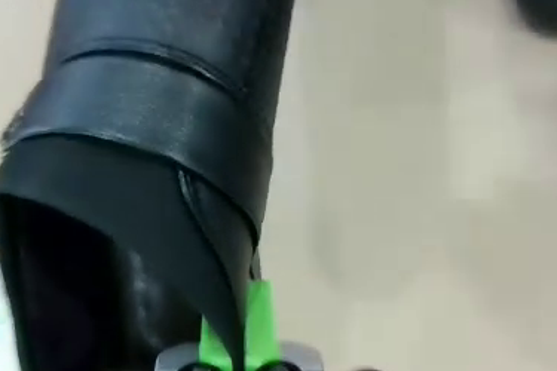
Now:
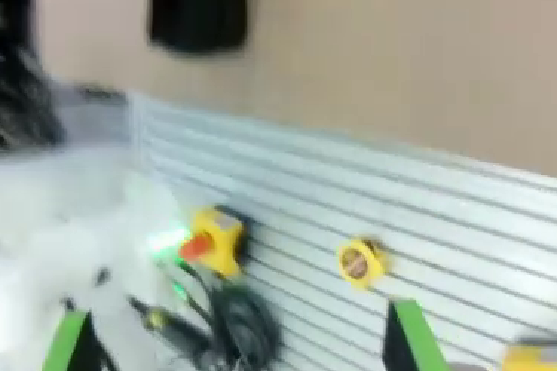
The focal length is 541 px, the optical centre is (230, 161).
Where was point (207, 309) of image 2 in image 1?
out of view
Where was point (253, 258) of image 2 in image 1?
out of view
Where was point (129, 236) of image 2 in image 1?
out of view
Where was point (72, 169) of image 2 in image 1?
out of view
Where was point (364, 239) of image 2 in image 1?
out of view
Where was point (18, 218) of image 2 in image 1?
out of view
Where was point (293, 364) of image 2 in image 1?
out of view
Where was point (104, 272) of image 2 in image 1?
out of view
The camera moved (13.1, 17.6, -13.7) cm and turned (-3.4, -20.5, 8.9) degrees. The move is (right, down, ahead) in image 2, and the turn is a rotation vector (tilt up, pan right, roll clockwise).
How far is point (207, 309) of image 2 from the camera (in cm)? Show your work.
Same point in image 1: out of view, so can't triangulate
Estimated depth ≈ 87.0 cm
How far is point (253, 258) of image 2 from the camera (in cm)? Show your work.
Same point in image 1: out of view, so can't triangulate
Estimated depth ≈ 80.3 cm
